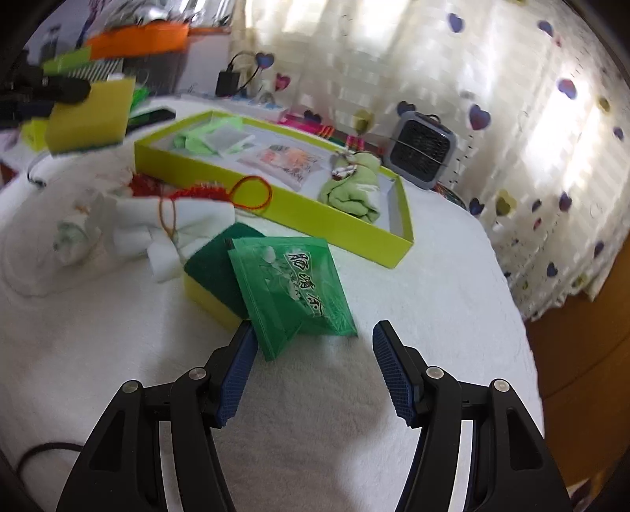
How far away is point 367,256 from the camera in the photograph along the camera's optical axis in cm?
20.1

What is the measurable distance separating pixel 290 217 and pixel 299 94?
458mm

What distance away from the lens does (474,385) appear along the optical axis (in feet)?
0.219

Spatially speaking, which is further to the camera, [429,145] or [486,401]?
[429,145]

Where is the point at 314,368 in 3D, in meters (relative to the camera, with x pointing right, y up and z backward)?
(0.000, -0.059, -0.128)

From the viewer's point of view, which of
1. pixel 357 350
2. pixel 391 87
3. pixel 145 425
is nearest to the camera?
pixel 145 425

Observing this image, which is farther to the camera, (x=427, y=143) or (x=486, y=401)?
(x=427, y=143)

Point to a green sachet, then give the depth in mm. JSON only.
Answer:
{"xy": [291, 291], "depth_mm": 125}

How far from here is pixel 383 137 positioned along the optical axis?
50.1 centimetres

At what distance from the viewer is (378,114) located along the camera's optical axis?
460 mm

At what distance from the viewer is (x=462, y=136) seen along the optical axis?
1.448ft

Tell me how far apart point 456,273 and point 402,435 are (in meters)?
0.195

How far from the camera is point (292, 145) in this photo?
0.286 meters

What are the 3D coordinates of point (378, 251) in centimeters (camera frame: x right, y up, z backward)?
(5.4, 1.0, -19.5)

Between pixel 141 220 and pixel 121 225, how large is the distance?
0.014m

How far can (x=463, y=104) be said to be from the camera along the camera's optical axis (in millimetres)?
383

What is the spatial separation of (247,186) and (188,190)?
1.87 inches

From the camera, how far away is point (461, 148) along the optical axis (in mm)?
464
